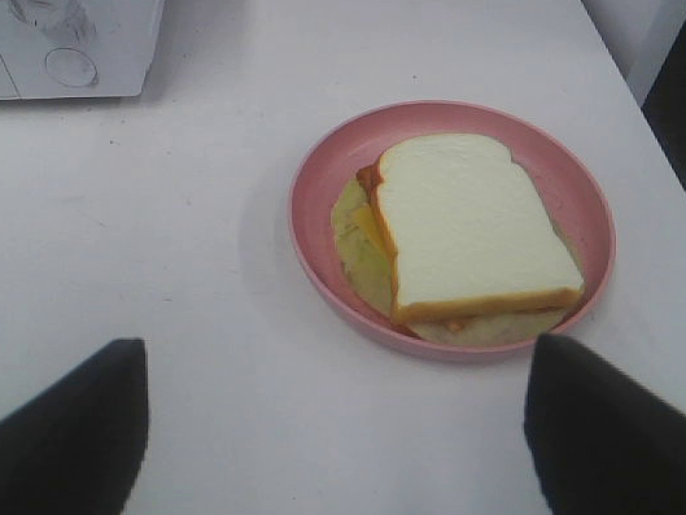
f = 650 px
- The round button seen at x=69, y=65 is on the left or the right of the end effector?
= left
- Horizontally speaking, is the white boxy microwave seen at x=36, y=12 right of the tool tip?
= no
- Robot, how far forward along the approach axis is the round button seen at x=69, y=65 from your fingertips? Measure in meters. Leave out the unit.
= 0.393
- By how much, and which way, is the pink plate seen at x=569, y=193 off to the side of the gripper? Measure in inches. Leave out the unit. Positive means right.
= 6.6
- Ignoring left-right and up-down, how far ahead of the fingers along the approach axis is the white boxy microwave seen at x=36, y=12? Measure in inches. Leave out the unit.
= 13.8
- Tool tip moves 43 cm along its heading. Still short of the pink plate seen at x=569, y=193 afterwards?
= no
